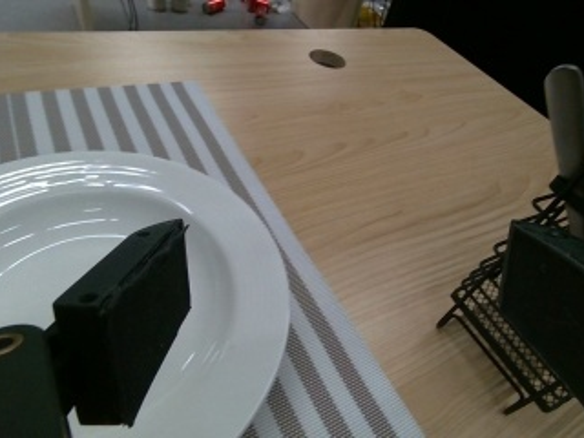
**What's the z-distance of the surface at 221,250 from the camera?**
23 centimeters.

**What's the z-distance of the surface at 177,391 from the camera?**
19 centimeters.

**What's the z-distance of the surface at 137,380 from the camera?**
7 centimeters.

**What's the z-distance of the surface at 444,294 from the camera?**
28 centimeters.

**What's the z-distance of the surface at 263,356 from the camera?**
18 centimeters.

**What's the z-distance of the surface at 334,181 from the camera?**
35 centimeters.

